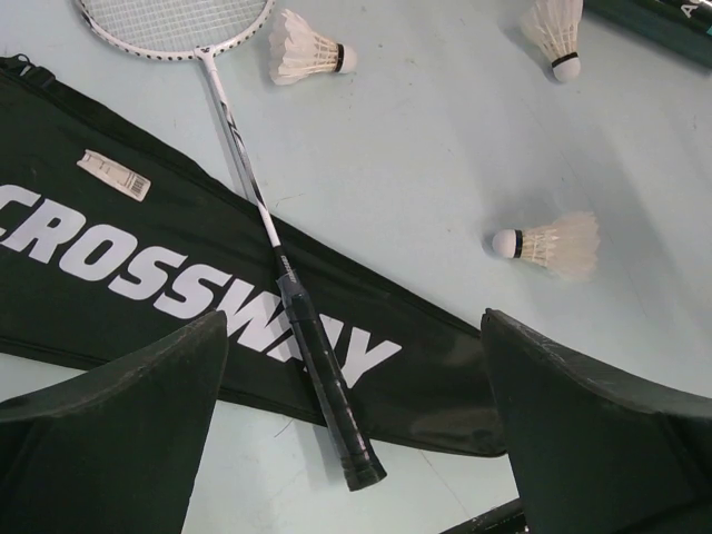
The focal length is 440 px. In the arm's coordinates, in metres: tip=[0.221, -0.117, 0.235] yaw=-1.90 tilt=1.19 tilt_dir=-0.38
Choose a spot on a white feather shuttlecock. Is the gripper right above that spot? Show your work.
White feather shuttlecock: pixel (303, 52)
Going straight down, the gripper lands at: (329, 369)
Gap right in the image ≈ -0.029 m
Gap up in the image ≈ 0.285 m
Image right, in the arm's axes = (cos(yaw), sin(yaw)) = (cos(-1.90), sin(-1.90)) = (-0.323, -0.946)
Image up, in the arm's axes = (-sin(yaw), cos(yaw)) = (0.946, -0.323)
Move = gap right × image right + gap up × image up = -0.029 × (-0.323, -0.946) + 0.285 × (0.946, -0.323) = (0.279, -0.065) m
New position = tip + move = (0.221, -0.117) + (0.279, -0.065) = (0.500, -0.182) m
Length of the move = √(0.279² + (-0.065)²) = 0.286 m
Lined up (within 0.02 m)? 0.286 ≥ 0.02, so no
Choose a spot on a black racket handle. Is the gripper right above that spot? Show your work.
Black racket handle: pixel (362, 466)
Going straight down, the gripper lands at: (329, 369)
Gap right in the image ≈ 0.024 m
Gap up in the image ≈ -0.070 m
Image right, in the arm's axes = (cos(yaw), sin(yaw)) = (cos(-1.90), sin(-1.90)) = (-0.323, -0.946)
Image up, in the arm's axes = (-sin(yaw), cos(yaw)) = (0.946, -0.323)
Move = gap right × image right + gap up × image up = 0.024 × (-0.323, -0.946) + (-0.070) × (0.946, -0.323) = (-0.074, 0.000) m
New position = tip + move = (0.221, -0.117) + (-0.074, 0.000) = (0.147, -0.117) m
Length of the move = √((-0.074)² + 0.000²) = 0.074 m
Lined up (within 0.02 m)? 0.074 ≥ 0.02, so no
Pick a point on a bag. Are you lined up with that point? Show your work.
Bag: pixel (125, 244)
Going straight down, the gripper lands at: (329, 369)
Gap right in the image ≈ -0.174 m
Gap up in the image ≈ 0.105 m
Image right, in the arm's axes = (cos(yaw), sin(yaw)) = (cos(-1.90), sin(-1.90)) = (-0.323, -0.946)
Image up, in the arm's axes = (-sin(yaw), cos(yaw)) = (0.946, -0.323)
Move = gap right × image right + gap up × image up = -0.174 × (-0.323, -0.946) + 0.105 × (0.946, -0.323) = (0.156, 0.131) m
New position = tip + move = (0.221, -0.117) + (0.156, 0.131) = (0.377, 0.014) m
Length of the move = √(0.156² + 0.131²) = 0.204 m
Lined up (within 0.02 m)? 0.204 ≥ 0.02, so no
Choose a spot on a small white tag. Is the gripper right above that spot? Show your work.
Small white tag: pixel (112, 172)
Going straight down, the gripper lands at: (329, 369)
Gap right in the image ≈ -0.189 m
Gap up in the image ≈ 0.167 m
Image right, in the arm's axes = (cos(yaw), sin(yaw)) = (cos(-1.90), sin(-1.90)) = (-0.323, -0.946)
Image up, in the arm's axes = (-sin(yaw), cos(yaw)) = (0.946, -0.323)
Move = gap right × image right + gap up × image up = -0.189 × (-0.323, -0.946) + 0.167 × (0.946, -0.323) = (0.219, 0.125) m
New position = tip + move = (0.221, -0.117) + (0.219, 0.125) = (0.440, 0.008) m
Length of the move = √(0.219² + 0.125²) = 0.252 m
Lined up (within 0.02 m)? 0.252 ≥ 0.02, so no
